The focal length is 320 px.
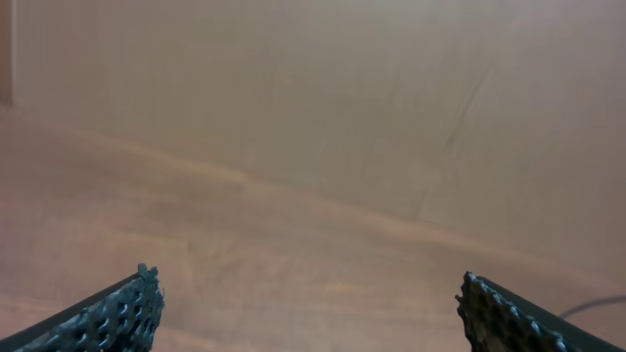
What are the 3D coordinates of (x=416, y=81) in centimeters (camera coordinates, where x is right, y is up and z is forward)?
(18.8, 17.5, 58.3)

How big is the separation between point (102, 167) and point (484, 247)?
73.4cm

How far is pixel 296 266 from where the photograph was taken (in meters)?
0.431

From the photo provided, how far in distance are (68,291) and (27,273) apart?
0.045m

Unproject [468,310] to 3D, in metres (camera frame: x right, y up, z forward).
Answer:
(0.045, -0.039, 0.093)

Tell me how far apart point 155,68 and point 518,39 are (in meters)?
0.653

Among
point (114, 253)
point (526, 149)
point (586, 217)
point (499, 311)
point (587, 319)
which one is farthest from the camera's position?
point (586, 217)

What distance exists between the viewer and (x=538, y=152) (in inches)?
25.07

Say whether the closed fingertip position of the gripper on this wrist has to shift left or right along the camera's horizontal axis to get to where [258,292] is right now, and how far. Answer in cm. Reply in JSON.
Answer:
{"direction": "left", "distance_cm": 6.3}

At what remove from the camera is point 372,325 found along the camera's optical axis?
1.237ft

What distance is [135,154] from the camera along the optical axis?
22.45 inches

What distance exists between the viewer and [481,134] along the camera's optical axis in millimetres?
622

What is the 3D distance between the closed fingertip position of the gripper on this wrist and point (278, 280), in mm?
320

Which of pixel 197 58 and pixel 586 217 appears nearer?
pixel 197 58

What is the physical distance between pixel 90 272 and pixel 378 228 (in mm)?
448

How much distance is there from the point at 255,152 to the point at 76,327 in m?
0.575

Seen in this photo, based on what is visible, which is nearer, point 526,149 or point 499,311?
point 499,311

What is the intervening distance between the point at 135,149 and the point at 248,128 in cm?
21.3

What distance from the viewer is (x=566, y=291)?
1.977ft

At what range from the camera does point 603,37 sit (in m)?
0.559

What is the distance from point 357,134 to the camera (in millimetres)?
618

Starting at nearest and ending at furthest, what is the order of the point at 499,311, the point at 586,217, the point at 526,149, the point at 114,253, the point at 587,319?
the point at 499,311 < the point at 114,253 < the point at 587,319 < the point at 526,149 < the point at 586,217

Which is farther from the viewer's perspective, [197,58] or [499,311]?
[197,58]

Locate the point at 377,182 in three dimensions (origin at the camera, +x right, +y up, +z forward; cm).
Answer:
(13.0, -1.2, 65.5)

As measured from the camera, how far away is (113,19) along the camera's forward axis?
538mm

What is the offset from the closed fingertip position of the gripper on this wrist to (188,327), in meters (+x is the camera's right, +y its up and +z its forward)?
(-0.120, -0.111, 0.208)

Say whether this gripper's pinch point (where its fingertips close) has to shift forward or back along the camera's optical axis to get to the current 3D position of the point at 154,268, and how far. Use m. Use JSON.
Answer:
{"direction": "forward", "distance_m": 0.255}
